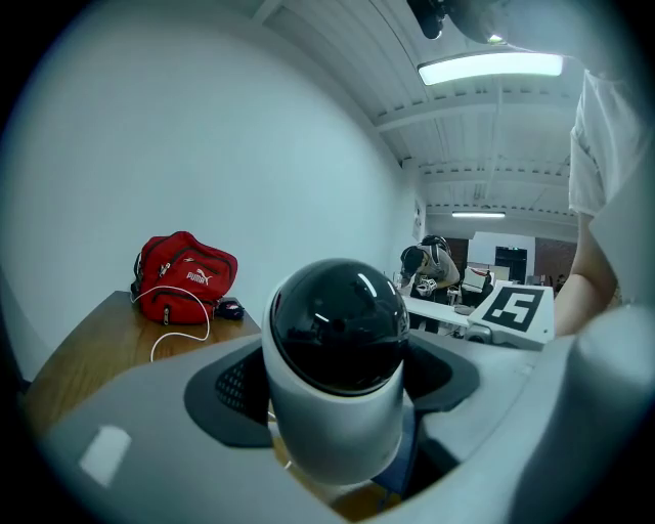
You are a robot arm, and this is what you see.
Pixel <203, 340> sits 33.3cm from the camera.
Pixel <422, 200> sits 261.6cm from the camera.
Pixel <271, 329> sits 8.8cm from the camera.
Pixel <251, 135> sits 66.7cm from the camera.
Pixel <358, 142> sits 137.7cm from the camera.
Pixel <439, 187> sits 290.2cm from the camera.
The depth of pixel <346, 324> is 8.3cm.
